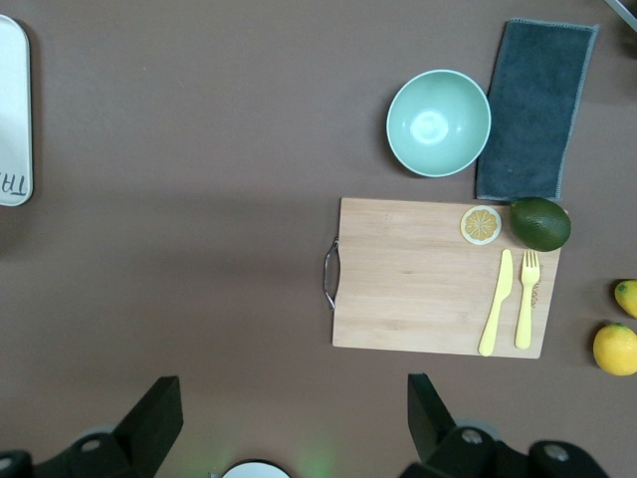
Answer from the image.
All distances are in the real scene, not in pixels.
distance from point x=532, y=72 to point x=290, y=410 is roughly 24.9 in
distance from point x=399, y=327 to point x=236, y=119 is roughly 15.6 in
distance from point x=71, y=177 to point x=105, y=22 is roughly 9.0 in
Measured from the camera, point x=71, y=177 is 22.8 in away.
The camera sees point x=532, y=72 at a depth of 20.5 in.
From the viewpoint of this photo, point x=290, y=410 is 25.5 in away.
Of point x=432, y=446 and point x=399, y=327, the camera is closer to point x=432, y=446.
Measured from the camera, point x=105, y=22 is 20.9 in away.
